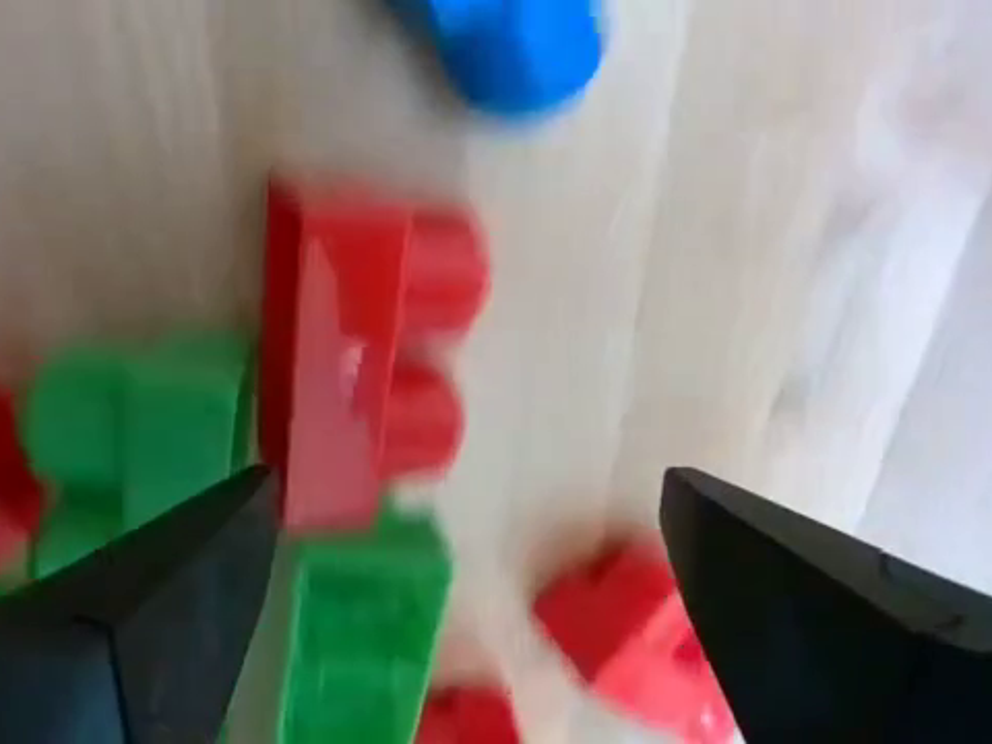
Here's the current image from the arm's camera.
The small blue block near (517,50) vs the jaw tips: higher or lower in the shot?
The small blue block near (517,50) is higher in the shot.

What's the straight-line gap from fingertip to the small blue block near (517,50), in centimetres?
7.0 cm, roughly.

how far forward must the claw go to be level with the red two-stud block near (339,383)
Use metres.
Around 0.011 m forward.

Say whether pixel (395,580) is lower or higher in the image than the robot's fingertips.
Pixel (395,580) is lower in the image.

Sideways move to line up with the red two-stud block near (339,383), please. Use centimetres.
Estimate: 2.2 cm left.

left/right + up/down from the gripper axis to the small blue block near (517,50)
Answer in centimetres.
You'd move 0.6 cm right and 6.7 cm up.

